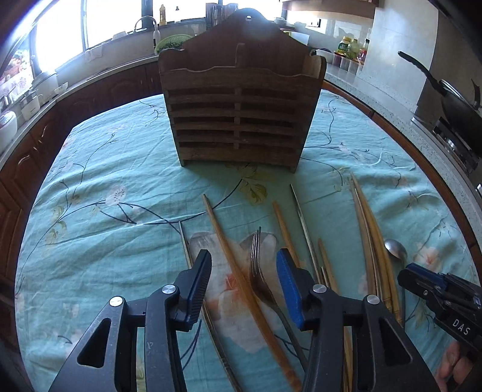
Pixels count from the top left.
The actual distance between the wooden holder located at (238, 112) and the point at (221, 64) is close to 6.7cm.
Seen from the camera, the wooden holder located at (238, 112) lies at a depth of 16.5cm.
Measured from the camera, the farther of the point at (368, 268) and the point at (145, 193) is the point at (145, 193).
